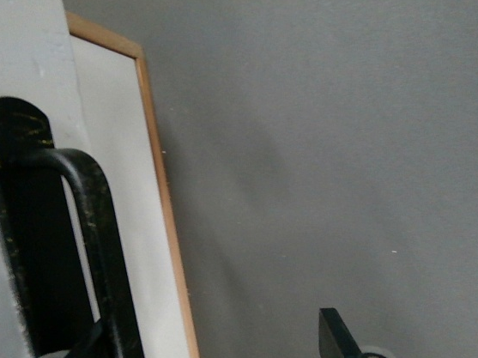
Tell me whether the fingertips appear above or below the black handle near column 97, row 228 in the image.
The fingertips appear below the black handle near column 97, row 228 in the image.
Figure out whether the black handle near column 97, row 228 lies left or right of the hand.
Left, no doubt.
